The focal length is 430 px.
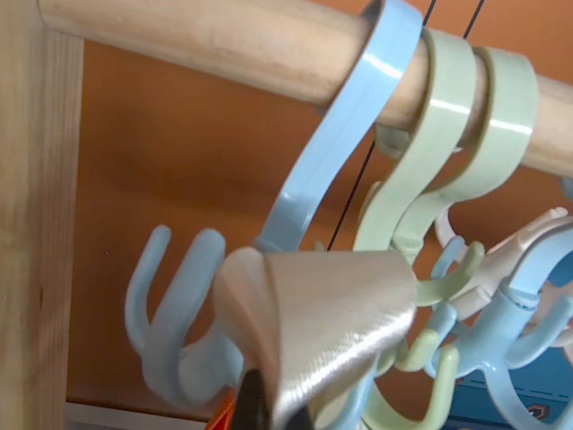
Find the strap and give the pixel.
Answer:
[323, 323]

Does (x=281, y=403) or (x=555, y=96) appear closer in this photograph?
(x=281, y=403)

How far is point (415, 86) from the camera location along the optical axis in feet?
0.401

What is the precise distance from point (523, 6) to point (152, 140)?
31.3 cm

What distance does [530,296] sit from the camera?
0.619 ft

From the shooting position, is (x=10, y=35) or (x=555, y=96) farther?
(x=555, y=96)

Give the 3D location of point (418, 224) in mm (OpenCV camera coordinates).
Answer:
(48, 2, 162)

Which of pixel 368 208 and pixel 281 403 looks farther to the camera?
pixel 368 208

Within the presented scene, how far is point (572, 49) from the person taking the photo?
33.6 cm

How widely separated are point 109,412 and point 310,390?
0.605 metres

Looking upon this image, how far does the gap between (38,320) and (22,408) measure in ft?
0.155

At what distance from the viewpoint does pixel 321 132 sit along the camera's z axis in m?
0.128

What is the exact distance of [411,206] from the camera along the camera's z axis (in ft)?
0.496

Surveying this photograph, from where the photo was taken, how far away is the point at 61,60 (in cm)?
13.3

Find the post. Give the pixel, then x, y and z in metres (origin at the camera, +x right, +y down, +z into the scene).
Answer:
(16, 168), at (-0.083, -0.014, 0.129)

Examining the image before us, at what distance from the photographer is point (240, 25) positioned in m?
0.113

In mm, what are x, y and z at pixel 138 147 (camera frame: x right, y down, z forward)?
(-130, -57, 370)

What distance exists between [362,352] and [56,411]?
22.3cm

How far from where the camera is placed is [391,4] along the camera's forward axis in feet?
0.398
